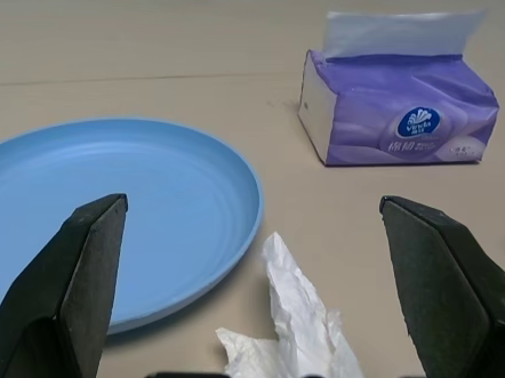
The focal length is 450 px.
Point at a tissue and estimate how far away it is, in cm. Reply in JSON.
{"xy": [311, 345], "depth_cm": 15.8}
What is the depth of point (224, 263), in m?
0.23
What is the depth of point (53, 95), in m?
0.44
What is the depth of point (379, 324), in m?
0.21
